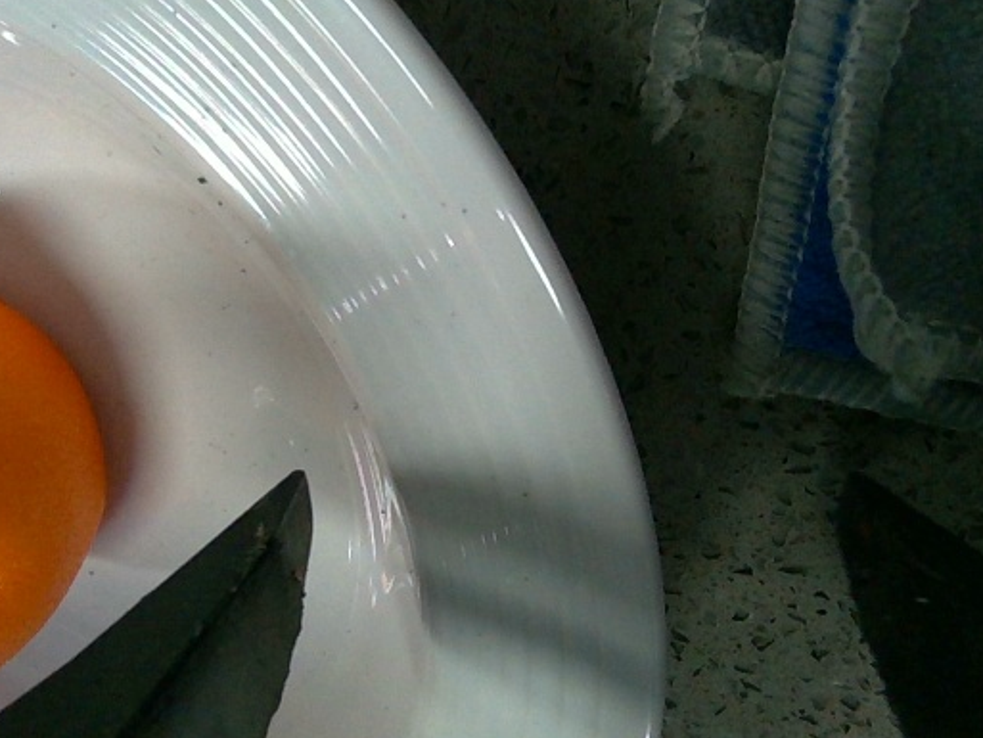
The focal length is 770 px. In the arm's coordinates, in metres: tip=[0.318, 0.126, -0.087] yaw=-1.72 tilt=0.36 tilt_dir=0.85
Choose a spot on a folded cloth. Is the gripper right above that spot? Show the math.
Folded cloth: pixel (957, 138)
Going straight down, the gripper lands at: (556, 490)
Gap right in the picture ≈ 0.038 m
Gap up in the picture ≈ 0.047 m
Picture right, in the arm's axes = (cos(yaw), sin(yaw)) = (cos(-1.72), sin(-1.72)) = (-0.149, -0.989)
Picture up, in the arm's axes = (-sin(yaw), cos(yaw)) = (0.989, -0.149)
Move = gap right · picture right + gap up · picture up = 0.038 · (-0.149, -0.989) + 0.047 · (0.989, -0.149) = (0.041, -0.045) m
New position = tip + move = (0.318, 0.126) + (0.041, -0.045) = (0.359, 0.081) m
Length of the move = √(0.041² + (-0.045)²) = 0.061 m
Lined up (within 0.02 m)? 0.061 ≥ 0.02, so no
